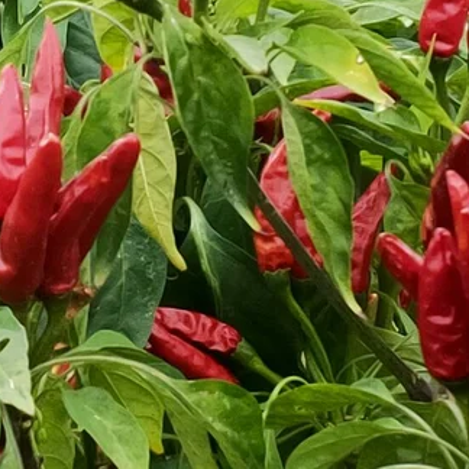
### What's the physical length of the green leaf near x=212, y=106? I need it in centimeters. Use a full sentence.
The longest visible dimension of the green leaf near x=212, y=106 is 7.2 cm.

